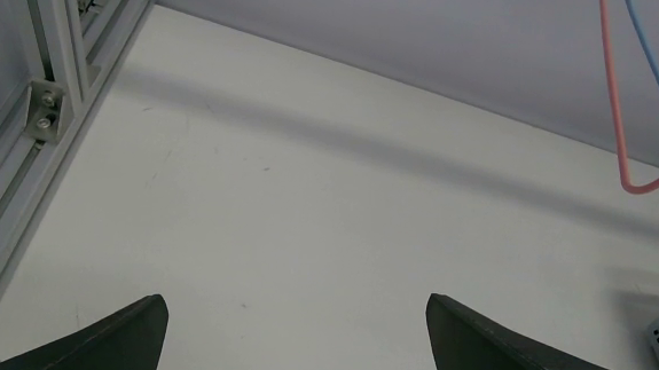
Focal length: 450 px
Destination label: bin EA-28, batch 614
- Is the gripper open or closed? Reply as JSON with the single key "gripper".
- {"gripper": "open"}
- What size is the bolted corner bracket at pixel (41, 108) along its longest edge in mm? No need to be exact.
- 56 millimetres
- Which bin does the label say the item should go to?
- Bin EA-28
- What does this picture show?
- A mostly bare white surface seen from above a gripper, with a metal frame on the left and red and blue cables or tubes at the upper right.
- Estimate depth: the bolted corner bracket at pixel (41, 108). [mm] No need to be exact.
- 434 millimetres
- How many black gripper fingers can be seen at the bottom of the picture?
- Two fingers
